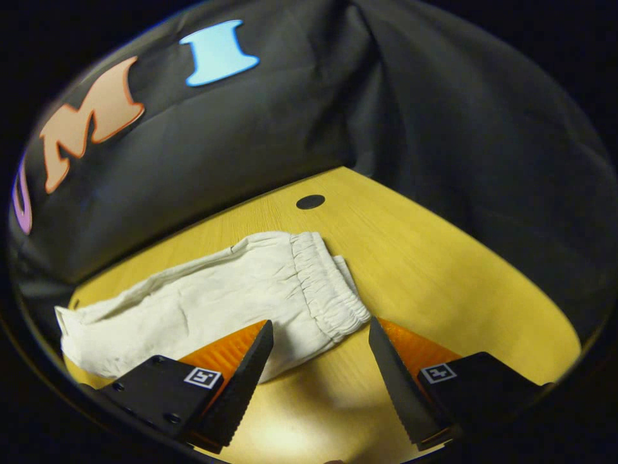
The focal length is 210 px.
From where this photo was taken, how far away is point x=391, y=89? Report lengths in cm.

40.9 cm

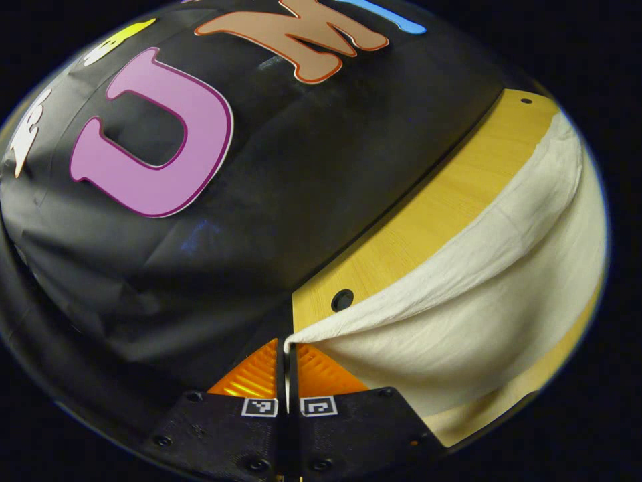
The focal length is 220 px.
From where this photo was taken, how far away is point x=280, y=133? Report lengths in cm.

29.2 cm

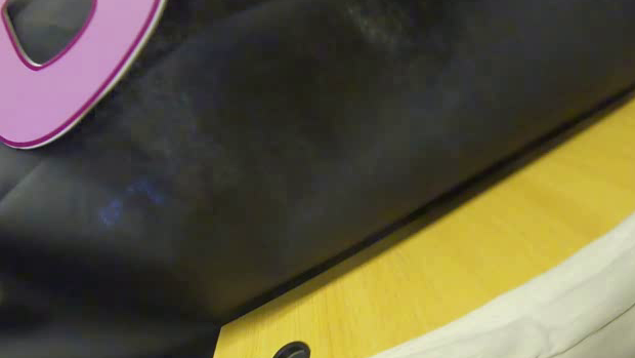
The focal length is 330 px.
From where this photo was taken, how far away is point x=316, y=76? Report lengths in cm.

28.3 cm

